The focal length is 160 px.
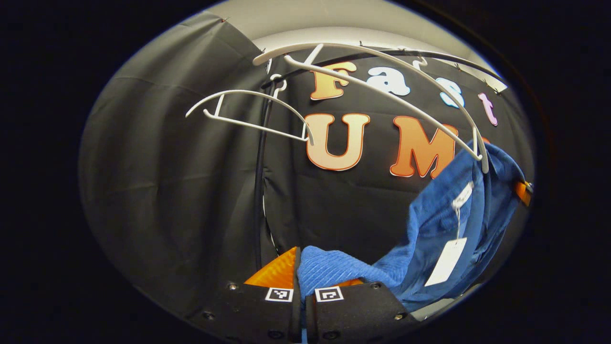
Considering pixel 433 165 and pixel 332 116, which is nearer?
pixel 433 165

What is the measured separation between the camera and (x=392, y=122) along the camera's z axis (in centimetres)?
53.9

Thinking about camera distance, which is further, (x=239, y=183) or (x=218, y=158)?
(x=239, y=183)

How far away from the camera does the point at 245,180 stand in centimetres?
73.9

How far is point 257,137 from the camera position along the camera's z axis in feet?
2.707

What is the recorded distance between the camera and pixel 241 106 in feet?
2.204

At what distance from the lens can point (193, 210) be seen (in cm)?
43.8

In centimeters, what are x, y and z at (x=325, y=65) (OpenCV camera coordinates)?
(4.5, -26.3, 24.2)

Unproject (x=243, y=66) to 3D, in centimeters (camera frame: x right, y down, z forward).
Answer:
(-34.3, -69.2, 59.8)

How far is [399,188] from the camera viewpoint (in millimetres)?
546

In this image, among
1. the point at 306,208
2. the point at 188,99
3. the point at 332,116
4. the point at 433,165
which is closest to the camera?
the point at 188,99

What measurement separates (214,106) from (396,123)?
772mm

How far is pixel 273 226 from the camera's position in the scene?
82.4cm

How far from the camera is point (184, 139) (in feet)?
1.291

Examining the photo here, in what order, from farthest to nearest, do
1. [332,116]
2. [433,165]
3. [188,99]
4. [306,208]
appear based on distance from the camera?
[306,208]
[332,116]
[433,165]
[188,99]

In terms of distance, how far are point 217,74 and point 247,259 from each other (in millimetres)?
1084

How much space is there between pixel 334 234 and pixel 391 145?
0.528 metres

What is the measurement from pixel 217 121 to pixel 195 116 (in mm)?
120

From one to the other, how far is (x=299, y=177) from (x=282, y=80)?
51.7cm

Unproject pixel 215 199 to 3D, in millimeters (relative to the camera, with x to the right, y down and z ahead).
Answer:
(-369, 117, 548)

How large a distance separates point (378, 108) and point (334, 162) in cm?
34.6

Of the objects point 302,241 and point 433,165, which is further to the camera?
point 302,241

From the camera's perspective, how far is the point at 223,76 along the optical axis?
0.495 metres
